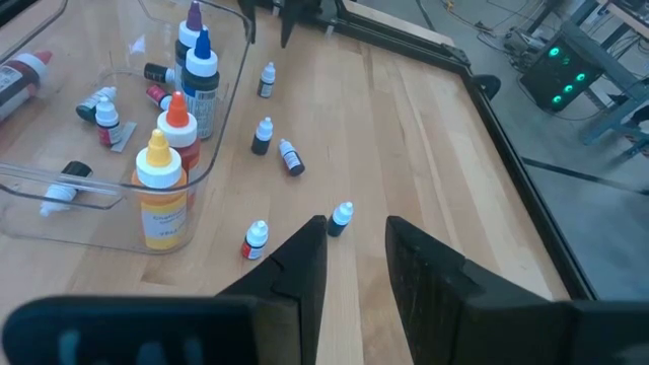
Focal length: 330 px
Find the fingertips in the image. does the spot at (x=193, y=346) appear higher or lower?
lower
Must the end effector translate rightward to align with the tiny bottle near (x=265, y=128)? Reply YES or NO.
NO
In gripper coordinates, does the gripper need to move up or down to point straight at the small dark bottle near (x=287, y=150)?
down
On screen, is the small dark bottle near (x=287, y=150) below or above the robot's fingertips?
above
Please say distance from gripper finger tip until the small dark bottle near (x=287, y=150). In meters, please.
0.274 m
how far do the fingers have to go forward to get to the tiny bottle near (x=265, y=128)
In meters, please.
0.256 m
